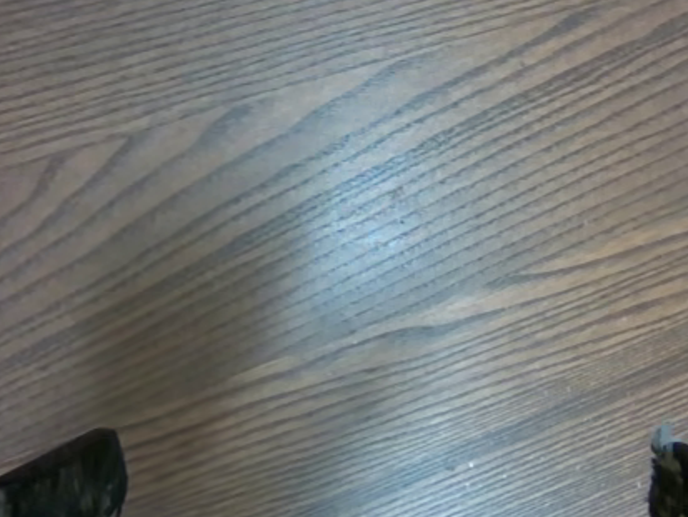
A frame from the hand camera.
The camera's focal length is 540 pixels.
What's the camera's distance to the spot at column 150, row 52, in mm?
256 mm
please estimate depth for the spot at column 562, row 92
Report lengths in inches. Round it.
11 in
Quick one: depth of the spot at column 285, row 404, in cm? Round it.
26 cm
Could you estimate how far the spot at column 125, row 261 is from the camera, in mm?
255 mm
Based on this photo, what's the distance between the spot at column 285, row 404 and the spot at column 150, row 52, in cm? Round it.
17 cm
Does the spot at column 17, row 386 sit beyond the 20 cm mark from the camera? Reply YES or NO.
YES
